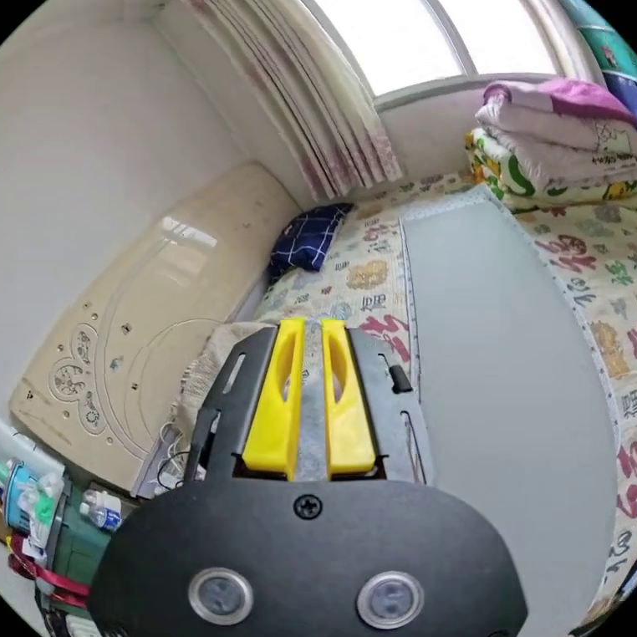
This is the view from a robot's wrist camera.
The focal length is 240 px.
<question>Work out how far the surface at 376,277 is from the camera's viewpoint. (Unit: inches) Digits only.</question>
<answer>46.8</answer>
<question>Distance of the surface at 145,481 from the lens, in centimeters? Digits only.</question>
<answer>81.7</answer>
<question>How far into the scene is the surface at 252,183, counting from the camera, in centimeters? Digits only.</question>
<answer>189.0</answer>
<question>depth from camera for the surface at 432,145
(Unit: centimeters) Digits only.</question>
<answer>150.2</answer>
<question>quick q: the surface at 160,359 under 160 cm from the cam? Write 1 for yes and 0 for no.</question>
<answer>1</answer>
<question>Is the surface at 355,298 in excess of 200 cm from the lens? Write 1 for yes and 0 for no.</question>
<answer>0</answer>
